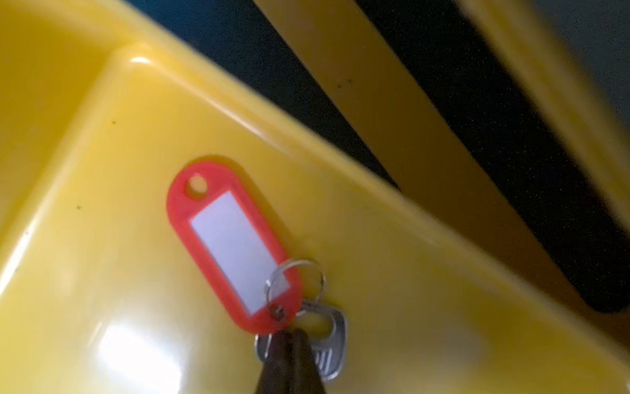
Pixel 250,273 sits 10.0 centimetres from the camera.
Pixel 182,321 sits 10.2 centimetres from the camera.
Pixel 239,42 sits 9.6 centimetres from the camera.
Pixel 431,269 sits 11.1 centimetres from the camera.
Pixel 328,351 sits 10.8 centimetres from the camera.
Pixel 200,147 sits 9.7 centimetres from the camera.
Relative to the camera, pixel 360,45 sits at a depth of 10.2 centimetres.
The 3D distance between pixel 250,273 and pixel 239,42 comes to 6.2 centimetres.
